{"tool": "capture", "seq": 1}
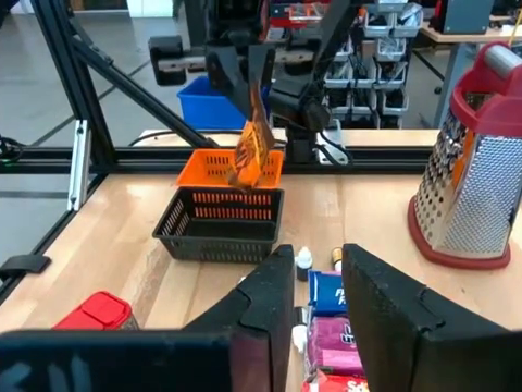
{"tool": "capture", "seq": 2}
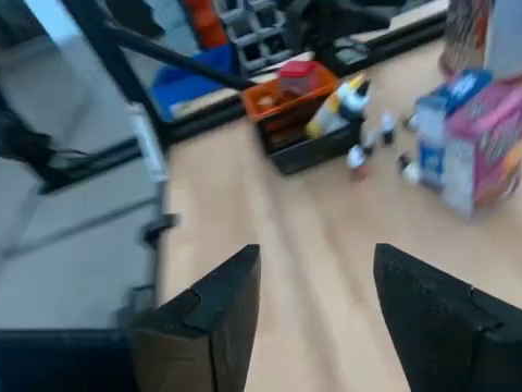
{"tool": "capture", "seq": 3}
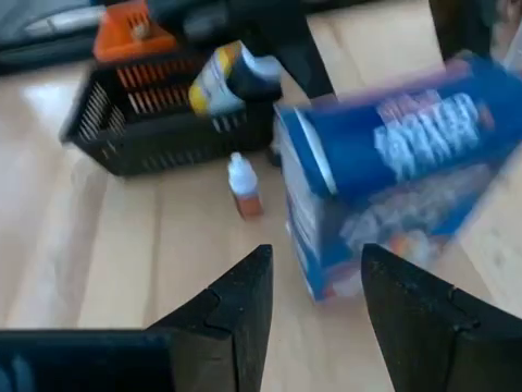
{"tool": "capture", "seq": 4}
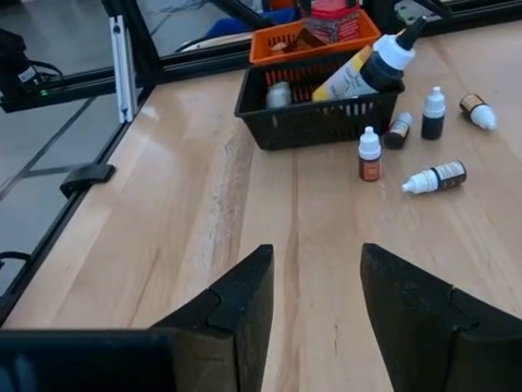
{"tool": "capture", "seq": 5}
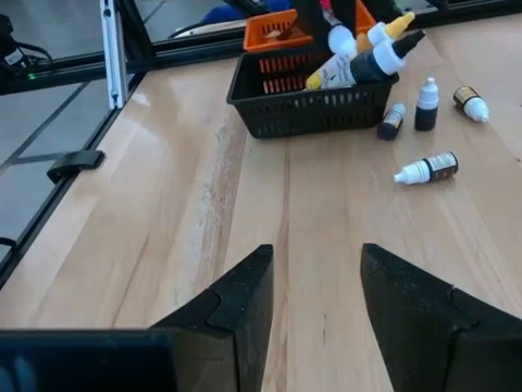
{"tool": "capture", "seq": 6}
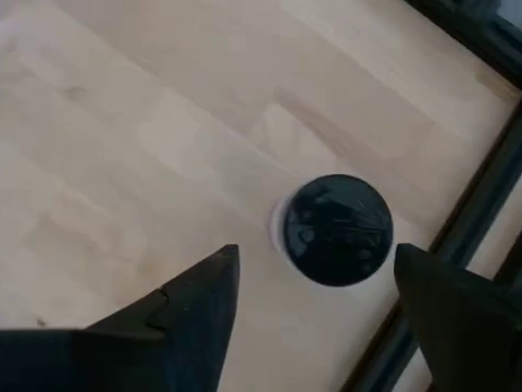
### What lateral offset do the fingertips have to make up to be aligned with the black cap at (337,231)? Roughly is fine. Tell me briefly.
It's 0.01 metres to the right.

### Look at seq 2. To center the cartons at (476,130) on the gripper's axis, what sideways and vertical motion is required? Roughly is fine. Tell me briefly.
0.16 metres to the right and 0.00 metres up should do it.

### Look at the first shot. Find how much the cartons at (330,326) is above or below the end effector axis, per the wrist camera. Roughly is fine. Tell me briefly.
It's 0.12 metres down.

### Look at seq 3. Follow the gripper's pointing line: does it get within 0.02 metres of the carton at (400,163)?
no

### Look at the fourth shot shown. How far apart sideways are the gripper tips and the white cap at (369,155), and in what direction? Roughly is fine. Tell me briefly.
It's 0.06 metres to the right.

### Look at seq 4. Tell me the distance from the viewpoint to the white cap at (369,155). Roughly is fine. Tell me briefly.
0.29 metres, roughly.

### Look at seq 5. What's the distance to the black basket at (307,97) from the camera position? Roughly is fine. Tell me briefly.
Maybe 0.32 metres.

